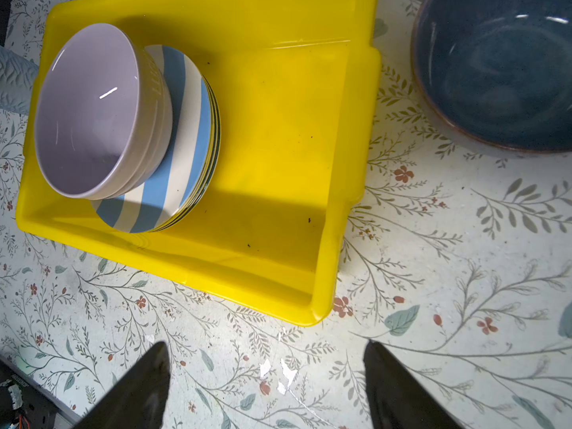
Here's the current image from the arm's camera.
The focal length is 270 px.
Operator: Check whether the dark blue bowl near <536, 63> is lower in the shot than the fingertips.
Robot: No
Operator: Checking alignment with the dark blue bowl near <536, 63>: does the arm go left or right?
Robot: Right!
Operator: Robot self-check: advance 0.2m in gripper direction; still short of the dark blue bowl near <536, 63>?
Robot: no
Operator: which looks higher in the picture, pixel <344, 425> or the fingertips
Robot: The fingertips
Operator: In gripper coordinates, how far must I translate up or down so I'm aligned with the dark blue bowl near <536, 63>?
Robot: 0.086m up
